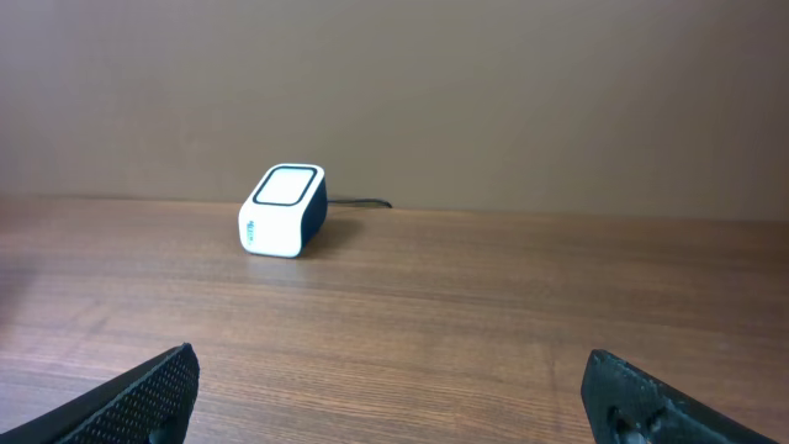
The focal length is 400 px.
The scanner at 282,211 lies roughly 17 in from the fingertips.
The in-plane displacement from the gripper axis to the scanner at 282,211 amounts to 5 in left and 5 in down.
